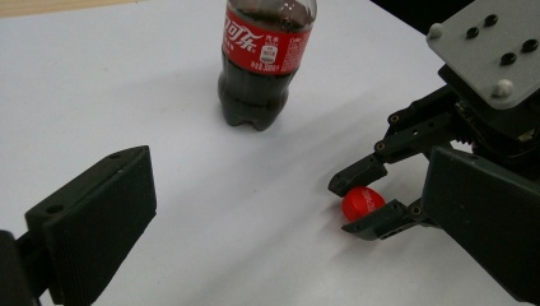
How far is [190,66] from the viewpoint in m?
0.283

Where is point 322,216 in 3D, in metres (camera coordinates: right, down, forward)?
(0.040, 0.048, 0.213)

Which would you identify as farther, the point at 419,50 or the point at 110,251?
the point at 419,50

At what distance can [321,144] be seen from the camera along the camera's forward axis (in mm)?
258

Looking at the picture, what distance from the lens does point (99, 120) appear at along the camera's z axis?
8.64 inches

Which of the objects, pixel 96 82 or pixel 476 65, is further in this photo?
pixel 96 82

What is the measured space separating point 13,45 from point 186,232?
9.40 inches

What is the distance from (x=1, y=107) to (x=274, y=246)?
8.95 inches

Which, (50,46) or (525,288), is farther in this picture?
(50,46)

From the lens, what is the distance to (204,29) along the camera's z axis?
0.328 metres

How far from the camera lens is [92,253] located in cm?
6.3

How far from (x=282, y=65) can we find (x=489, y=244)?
16.4 centimetres

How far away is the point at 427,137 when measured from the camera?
17.9cm

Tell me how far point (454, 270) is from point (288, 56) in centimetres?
20.3

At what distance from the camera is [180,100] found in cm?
25.2

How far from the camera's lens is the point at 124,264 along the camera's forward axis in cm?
16.2

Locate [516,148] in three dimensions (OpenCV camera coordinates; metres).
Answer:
(0.124, -0.002, 0.138)

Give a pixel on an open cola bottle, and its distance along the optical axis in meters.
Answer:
[264,65], 0.198 meters
